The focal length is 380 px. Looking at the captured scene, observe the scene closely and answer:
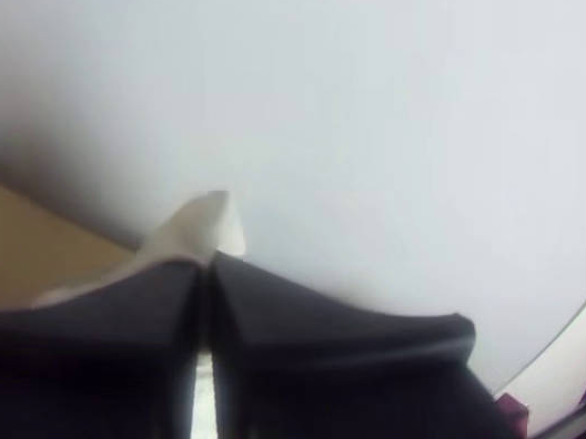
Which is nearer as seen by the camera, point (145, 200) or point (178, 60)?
point (178, 60)

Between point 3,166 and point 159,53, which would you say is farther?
point 3,166

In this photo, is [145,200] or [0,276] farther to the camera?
[145,200]

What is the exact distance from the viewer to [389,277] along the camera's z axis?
1.916 feet

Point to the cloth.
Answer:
[196,230]

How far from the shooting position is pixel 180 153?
1.668ft

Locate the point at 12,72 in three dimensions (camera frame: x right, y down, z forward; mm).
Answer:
(-447, -230, 460)

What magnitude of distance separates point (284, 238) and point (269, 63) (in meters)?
0.254

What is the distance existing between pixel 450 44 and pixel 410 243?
279mm

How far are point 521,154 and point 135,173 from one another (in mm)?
560

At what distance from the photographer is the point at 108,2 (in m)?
0.396

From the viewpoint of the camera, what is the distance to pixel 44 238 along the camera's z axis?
41.9 centimetres

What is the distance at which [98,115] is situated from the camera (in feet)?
1.606

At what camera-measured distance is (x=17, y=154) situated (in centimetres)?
54.6

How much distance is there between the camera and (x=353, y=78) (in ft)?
1.409

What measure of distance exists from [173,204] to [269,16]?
1.016ft

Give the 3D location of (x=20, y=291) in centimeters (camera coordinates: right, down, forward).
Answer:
(-29.8, 9.4, 34.6)

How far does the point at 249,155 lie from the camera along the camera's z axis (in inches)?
19.66
